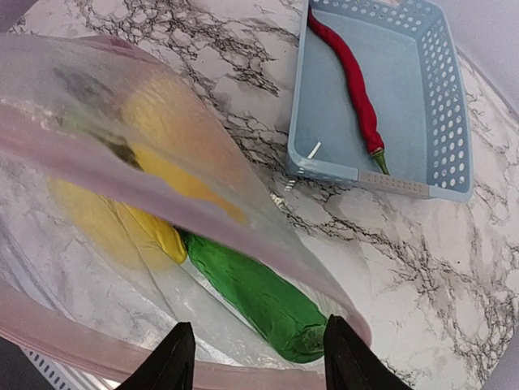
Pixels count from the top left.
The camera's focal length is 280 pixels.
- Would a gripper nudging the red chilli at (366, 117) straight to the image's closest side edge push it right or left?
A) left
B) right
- B
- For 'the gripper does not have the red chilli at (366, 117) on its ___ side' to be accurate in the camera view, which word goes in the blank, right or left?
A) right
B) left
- B
